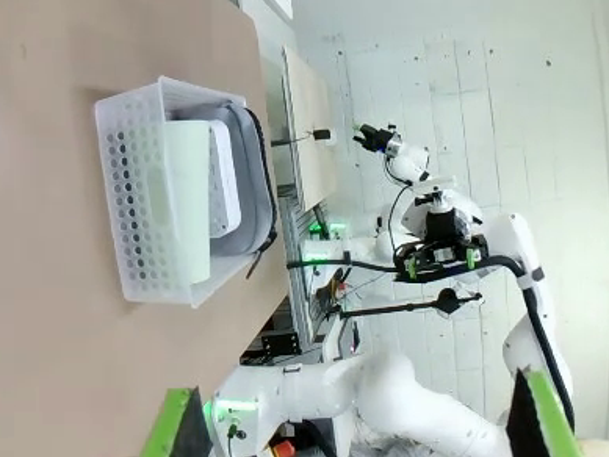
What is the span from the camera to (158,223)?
0.509 m

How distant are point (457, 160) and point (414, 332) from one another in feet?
4.379

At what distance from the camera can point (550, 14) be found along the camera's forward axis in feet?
11.854

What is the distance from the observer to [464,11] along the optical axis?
3800 mm

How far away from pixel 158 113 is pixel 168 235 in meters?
0.111

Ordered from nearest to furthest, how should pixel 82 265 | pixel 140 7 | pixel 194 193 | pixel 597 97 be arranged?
pixel 82 265 → pixel 194 193 → pixel 140 7 → pixel 597 97

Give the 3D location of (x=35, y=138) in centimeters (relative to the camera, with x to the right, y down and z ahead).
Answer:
(-21.6, -7.3, 41.5)

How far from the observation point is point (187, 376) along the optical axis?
2.180 feet

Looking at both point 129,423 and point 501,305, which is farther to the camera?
point 501,305

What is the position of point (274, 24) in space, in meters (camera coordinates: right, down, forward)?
(-0.106, -0.702, 1.858)

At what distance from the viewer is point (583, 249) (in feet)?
12.315

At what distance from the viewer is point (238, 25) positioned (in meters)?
1.068

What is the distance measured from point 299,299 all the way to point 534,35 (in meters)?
2.724

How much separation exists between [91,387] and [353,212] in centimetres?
368.7

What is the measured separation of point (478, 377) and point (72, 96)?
411.6cm

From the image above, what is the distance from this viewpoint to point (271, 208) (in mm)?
715

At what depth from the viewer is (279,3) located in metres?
1.648

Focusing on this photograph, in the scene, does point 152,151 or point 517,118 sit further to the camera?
point 517,118

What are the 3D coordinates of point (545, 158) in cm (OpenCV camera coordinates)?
(171.9, -50.6, 377.3)

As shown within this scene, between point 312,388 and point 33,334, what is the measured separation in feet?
2.520

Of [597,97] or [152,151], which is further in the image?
[597,97]

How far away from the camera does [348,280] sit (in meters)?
3.857

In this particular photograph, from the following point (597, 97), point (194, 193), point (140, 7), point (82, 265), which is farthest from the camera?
point (597, 97)
